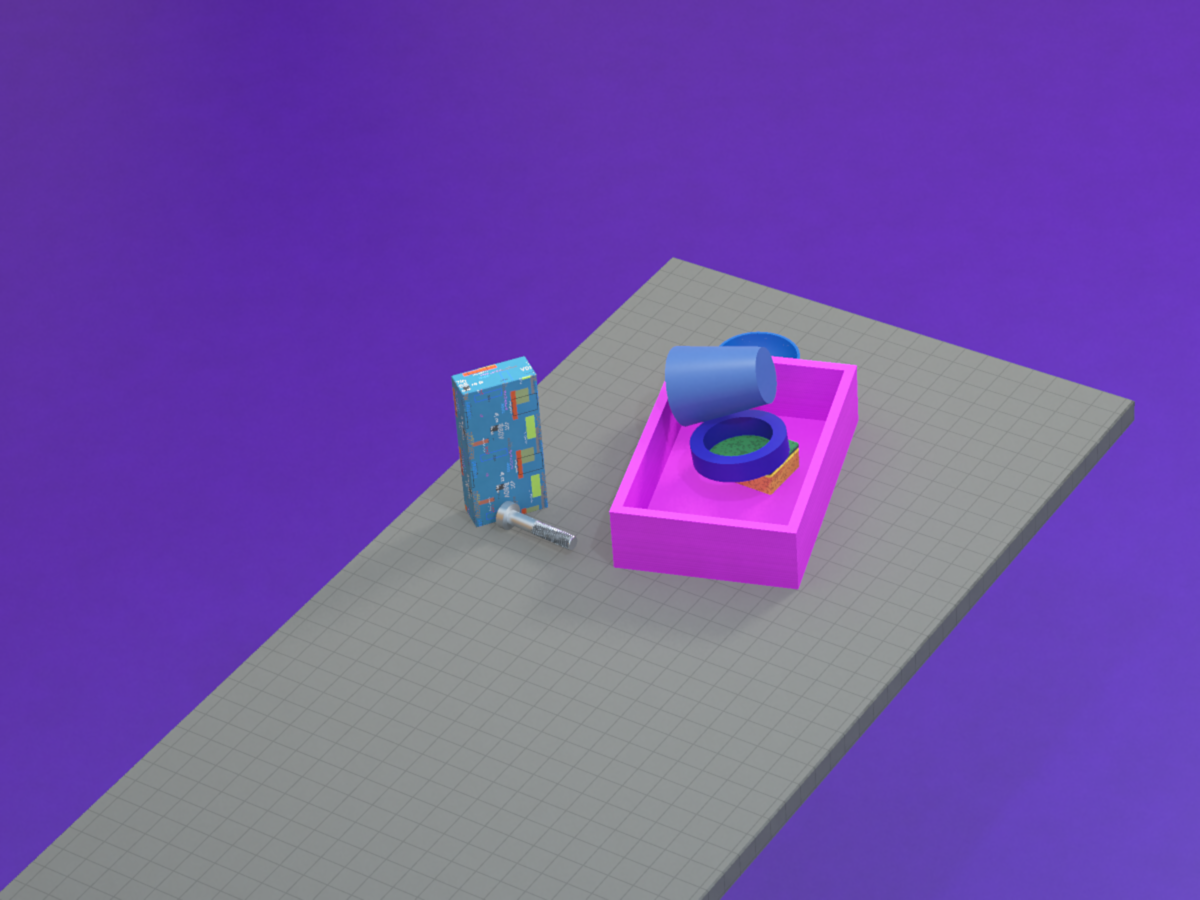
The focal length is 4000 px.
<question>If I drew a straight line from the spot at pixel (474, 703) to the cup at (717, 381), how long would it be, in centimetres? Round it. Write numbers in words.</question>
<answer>Forty-six centimetres.</answer>
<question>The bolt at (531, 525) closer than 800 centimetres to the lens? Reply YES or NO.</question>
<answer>YES.</answer>
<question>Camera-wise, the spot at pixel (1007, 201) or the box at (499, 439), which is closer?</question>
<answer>The box at (499, 439).</answer>
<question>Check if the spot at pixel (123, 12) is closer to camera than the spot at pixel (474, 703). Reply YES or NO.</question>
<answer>NO.</answer>
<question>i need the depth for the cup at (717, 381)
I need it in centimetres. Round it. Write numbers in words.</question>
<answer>Four hundred twenty-six centimetres.</answer>
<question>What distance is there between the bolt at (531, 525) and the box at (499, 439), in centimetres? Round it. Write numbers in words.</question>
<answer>Ten centimetres.</answer>
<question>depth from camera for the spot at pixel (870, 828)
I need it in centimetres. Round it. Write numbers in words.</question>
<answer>Four hundred eighty centimetres.</answer>
